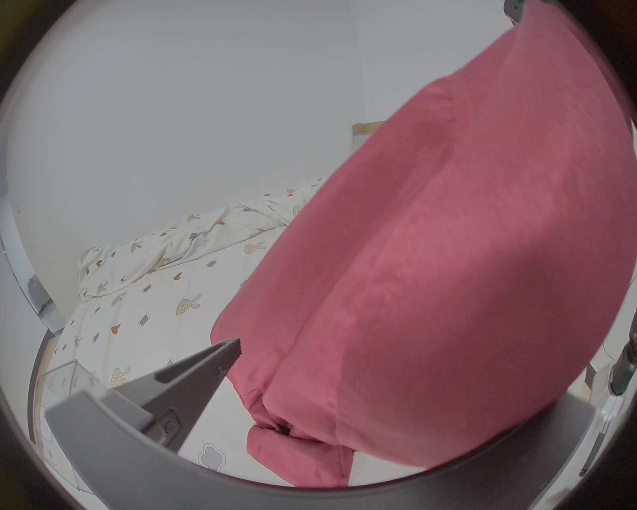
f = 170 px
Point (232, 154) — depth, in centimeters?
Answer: 81.7 centimeters
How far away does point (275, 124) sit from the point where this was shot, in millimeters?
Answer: 837 millimeters
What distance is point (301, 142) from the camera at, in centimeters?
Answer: 95.3 centimeters
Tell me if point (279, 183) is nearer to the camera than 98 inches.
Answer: yes
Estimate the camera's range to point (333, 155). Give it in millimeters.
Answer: 1089 millimeters
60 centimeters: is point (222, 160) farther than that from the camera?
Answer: yes
